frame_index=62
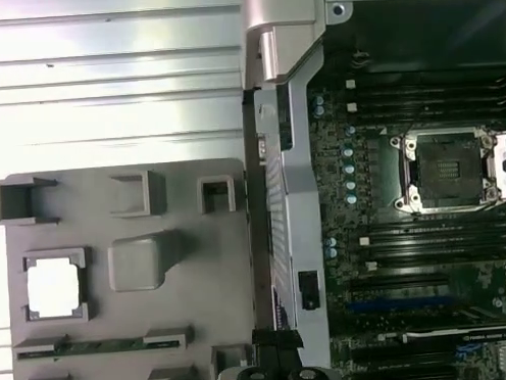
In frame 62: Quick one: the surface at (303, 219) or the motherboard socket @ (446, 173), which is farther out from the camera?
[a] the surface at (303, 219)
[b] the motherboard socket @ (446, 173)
b
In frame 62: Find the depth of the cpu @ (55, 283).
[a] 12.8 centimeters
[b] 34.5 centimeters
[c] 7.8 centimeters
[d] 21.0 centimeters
b
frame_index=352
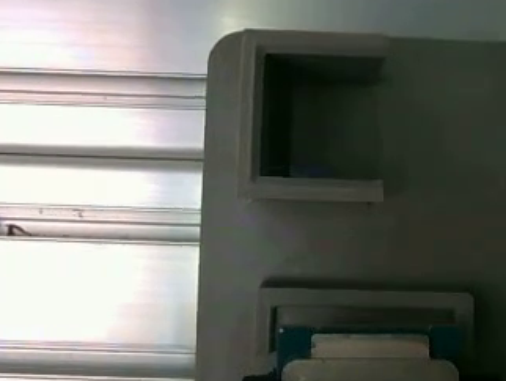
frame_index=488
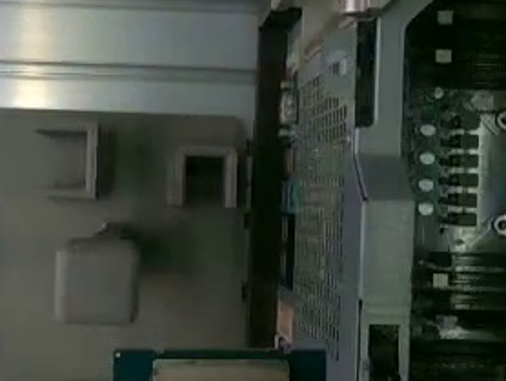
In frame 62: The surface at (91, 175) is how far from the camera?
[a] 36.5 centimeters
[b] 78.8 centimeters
a
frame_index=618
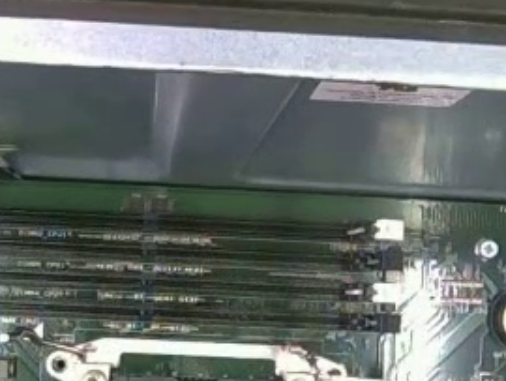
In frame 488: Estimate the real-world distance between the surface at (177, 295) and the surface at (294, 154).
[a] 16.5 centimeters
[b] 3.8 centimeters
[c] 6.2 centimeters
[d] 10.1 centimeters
d
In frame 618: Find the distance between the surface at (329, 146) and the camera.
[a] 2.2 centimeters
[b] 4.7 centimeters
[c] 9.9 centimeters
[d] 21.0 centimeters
d
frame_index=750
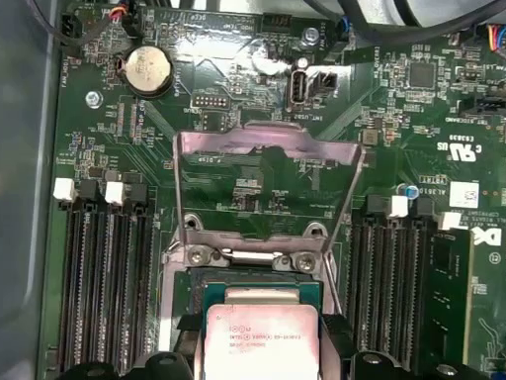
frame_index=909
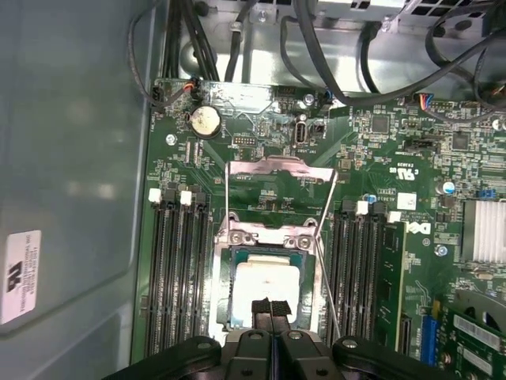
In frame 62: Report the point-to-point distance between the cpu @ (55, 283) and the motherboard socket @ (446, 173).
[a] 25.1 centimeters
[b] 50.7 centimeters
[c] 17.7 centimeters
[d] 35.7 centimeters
d
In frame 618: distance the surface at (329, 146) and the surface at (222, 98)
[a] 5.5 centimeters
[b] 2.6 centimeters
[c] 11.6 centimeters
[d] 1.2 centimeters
a
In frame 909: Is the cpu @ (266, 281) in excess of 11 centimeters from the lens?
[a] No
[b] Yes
b
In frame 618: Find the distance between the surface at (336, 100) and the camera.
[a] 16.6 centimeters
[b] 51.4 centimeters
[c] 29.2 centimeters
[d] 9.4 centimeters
a
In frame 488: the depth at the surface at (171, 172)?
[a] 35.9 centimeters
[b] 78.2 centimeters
a
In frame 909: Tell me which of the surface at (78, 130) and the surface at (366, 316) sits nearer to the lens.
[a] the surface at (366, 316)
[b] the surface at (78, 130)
b
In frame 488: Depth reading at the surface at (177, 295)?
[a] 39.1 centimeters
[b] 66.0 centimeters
a
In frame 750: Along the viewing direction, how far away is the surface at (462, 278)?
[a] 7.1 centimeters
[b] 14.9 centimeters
b
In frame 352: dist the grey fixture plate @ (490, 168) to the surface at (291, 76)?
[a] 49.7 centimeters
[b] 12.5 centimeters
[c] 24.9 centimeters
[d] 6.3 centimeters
d
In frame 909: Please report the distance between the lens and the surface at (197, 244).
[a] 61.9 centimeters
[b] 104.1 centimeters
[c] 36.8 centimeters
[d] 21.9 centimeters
d
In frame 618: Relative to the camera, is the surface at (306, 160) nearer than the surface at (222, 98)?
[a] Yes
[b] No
b
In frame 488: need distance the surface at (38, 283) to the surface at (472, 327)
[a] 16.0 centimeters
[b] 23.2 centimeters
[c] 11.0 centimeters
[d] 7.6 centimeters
b
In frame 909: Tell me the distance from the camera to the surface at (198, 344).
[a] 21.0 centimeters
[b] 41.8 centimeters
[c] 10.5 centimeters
c
